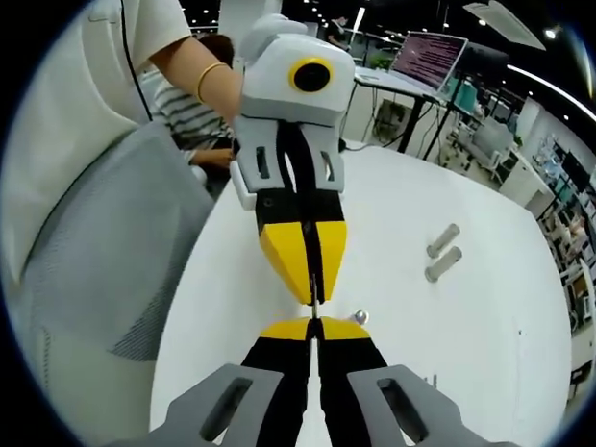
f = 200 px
> How far would I have to move to get from the spot at pixel (x=452, y=257) to the spot at pixel (x=351, y=255) in a straight line?
Options: 0.28 m | 0.03 m | 0.14 m | 0.07 m
0.14 m
> How far would I have to move to get from the spot at pixel (x=463, y=290) to the spot at pixel (x=165, y=179) in a straight line?
Options: 0.30 m | 0.72 m | 0.46 m
0.46 m
> How far would I have to move to get from the spot at pixel (x=150, y=300) to the spot at pixel (x=422, y=236) in a straight line?
Options: 0.41 m | 0.70 m
0.41 m
> What's the camera's distance to the spot at pixel (x=150, y=300)?
Options: 0.06 m | 0.09 m | 0.13 m | 0.20 m
0.20 m
> Tell me the distance from the camera to the spot at pixel (x=283, y=328).
Options: 0.04 m | 0.09 m | 0.06 m
0.09 m
> From the camera's point of view, is the spot at pixel (x=422, y=236) or the spot at pixel (x=452, y=257) farther away?
Options: the spot at pixel (x=452, y=257) | the spot at pixel (x=422, y=236)
the spot at pixel (x=422, y=236)
> Estimate how far from the lens the spot at pixel (x=463, y=290) is.
Options: 0.07 m | 0.12 m | 0.04 m | 0.23 m
0.23 m
